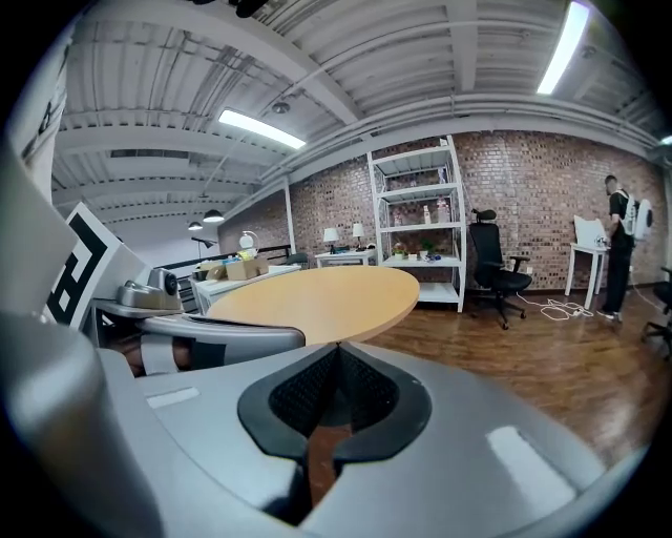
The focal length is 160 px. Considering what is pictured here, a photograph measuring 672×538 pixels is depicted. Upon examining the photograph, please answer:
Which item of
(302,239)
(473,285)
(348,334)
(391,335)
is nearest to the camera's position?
(348,334)

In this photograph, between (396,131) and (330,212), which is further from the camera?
(330,212)

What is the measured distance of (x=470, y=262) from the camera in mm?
1825

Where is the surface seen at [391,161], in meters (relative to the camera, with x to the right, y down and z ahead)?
(0.638, -1.272, 1.657)

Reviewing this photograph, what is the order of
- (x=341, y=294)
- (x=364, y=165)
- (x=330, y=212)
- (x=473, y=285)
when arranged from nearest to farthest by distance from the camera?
(x=341, y=294)
(x=473, y=285)
(x=364, y=165)
(x=330, y=212)

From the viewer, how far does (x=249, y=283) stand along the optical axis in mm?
1024

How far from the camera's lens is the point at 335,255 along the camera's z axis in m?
2.098

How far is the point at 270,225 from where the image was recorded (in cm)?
393.9

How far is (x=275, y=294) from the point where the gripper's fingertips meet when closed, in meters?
0.673

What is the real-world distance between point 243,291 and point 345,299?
635 millimetres

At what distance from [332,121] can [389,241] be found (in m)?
2.243

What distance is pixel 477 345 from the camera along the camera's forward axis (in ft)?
3.254

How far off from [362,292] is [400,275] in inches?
11.07

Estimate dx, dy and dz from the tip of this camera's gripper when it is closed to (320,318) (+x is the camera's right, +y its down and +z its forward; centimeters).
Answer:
(-4.2, 9.4, 31.9)

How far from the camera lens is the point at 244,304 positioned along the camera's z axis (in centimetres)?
61.5

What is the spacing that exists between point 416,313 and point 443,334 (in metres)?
0.485

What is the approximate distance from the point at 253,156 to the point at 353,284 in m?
3.264

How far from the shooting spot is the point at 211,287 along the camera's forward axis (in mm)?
920

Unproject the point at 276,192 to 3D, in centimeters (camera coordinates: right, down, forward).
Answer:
(-154.8, -184.2, 360.5)

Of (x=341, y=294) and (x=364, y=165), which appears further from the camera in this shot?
(x=364, y=165)

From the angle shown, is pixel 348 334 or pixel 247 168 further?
pixel 247 168

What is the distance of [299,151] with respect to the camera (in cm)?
235.6

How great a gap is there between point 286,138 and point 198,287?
1998 mm

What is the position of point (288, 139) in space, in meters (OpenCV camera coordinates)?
(-0.661, -1.673, 1.698)

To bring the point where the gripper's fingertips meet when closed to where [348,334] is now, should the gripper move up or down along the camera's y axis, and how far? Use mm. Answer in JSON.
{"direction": "down", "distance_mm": 98}

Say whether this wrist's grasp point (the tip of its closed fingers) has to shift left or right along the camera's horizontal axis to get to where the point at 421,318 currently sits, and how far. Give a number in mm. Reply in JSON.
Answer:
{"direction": "right", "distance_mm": 933}

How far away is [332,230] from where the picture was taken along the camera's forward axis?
6.862 ft
